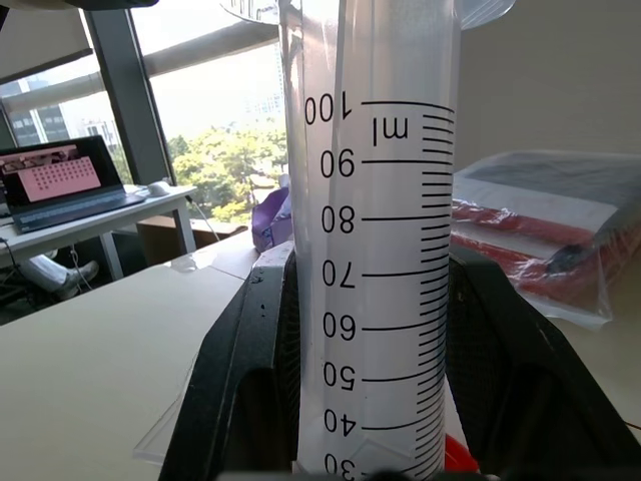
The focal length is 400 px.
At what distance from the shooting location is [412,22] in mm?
65

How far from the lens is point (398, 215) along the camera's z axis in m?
0.069

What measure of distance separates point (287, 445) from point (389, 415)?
2.0cm

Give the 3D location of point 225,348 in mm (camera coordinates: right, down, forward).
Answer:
(-14, 17, 64)

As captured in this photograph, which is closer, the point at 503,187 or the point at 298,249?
the point at 298,249

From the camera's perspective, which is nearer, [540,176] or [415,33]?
[415,33]

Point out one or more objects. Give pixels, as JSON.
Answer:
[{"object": "clear graduated barrel", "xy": [386, 271]}]

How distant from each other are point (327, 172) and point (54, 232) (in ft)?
3.570

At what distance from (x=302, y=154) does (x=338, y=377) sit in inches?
1.69

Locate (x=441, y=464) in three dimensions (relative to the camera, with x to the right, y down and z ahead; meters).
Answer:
(0.027, 0.047, 0.082)

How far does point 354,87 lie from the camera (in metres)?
0.066

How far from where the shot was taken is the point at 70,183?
1.150 metres

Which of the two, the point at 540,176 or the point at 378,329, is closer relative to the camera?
the point at 378,329

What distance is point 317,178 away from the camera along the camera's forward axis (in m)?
0.072

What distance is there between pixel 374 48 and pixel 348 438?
72mm

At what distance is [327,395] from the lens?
0.079m

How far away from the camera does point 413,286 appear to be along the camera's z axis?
7.2 centimetres

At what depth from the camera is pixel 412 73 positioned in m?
0.066
